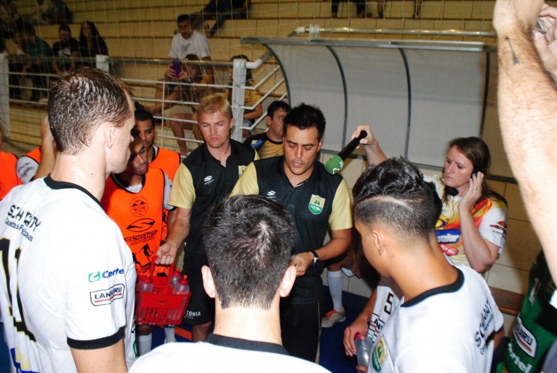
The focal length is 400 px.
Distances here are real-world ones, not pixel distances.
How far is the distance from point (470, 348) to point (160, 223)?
2.60 meters

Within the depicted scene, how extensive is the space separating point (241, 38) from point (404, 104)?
2.02m

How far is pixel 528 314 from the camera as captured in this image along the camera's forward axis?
2.05 meters

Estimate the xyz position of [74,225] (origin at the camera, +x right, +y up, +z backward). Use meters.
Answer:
(-0.73, -0.14, -1.43)

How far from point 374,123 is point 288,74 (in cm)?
123

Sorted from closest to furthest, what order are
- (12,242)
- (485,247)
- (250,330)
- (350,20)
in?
1. (250,330)
2. (12,242)
3. (485,247)
4. (350,20)

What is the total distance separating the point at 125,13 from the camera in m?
9.51

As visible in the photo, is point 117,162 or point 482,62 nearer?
point 117,162

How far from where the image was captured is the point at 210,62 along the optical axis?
4.93m

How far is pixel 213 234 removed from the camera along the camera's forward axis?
1276 mm

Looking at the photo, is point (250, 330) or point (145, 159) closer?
point (250, 330)

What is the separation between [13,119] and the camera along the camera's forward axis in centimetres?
906

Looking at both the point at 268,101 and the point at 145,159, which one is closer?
the point at 145,159

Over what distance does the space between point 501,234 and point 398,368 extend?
1.99m

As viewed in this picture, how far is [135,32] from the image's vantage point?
919cm

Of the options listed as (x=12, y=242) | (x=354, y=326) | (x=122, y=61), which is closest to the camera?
(x=12, y=242)

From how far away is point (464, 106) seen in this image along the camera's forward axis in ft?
14.0

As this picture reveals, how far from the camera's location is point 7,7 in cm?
1066

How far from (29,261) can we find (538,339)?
2.28m

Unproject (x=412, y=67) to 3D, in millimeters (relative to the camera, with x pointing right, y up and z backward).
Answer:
(1441, 1283, -4297)

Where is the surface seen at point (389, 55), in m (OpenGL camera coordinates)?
(1.19, 1.40, -4.27)

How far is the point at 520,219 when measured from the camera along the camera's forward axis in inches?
172

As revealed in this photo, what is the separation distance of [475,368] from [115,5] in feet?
34.9
